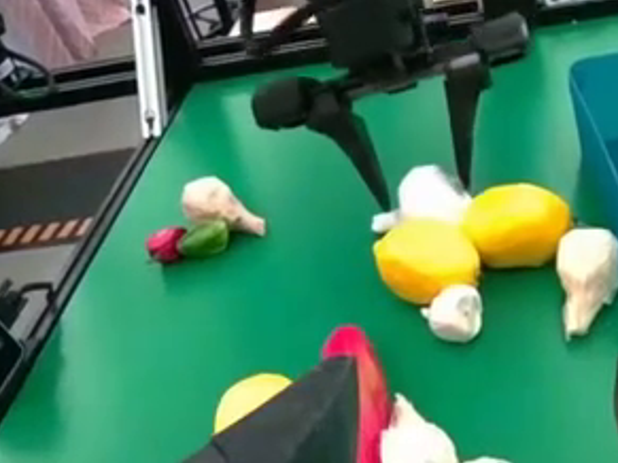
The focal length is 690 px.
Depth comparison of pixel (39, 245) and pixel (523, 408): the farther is pixel (39, 245).
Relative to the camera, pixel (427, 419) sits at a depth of 36.0 centimetres.
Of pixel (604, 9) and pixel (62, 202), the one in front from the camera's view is pixel (604, 9).
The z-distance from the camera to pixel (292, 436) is 7.6 centimetres.
